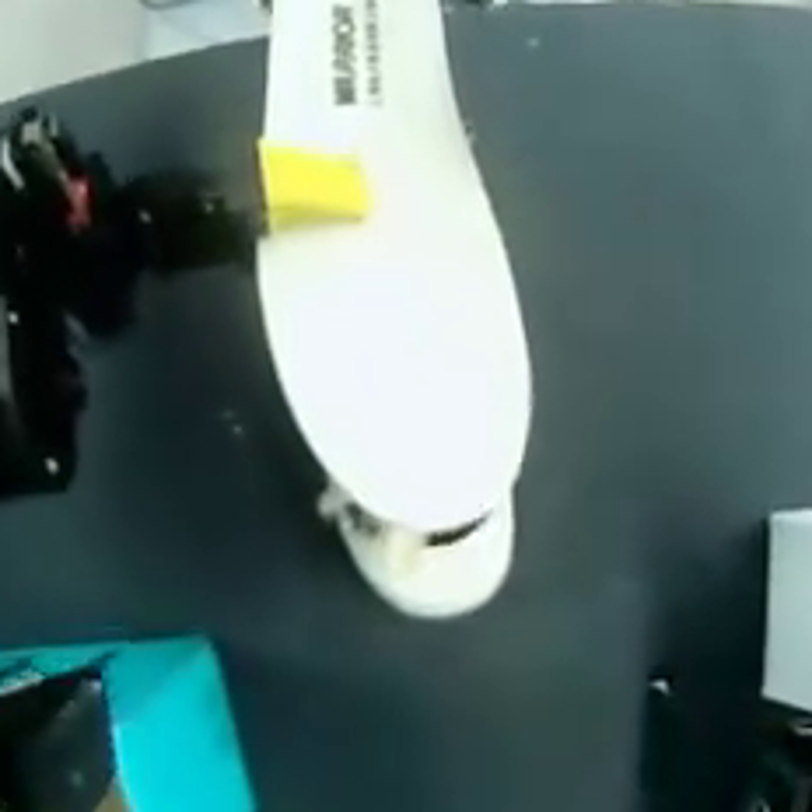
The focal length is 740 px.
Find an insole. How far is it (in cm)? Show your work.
Position in the image: (390, 267)
Endpoints: (257, 257), (490, 211)
Size in the image = √((490 - 257)² + (257 - 211)²) = 237 px
True size ≈ 8.1 cm
Depth = focal length · true size / size in the image = 740 · 8.1 / 237 = 25.3 cm
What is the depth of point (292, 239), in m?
0.237
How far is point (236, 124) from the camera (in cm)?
45.8
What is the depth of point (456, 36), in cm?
44.9
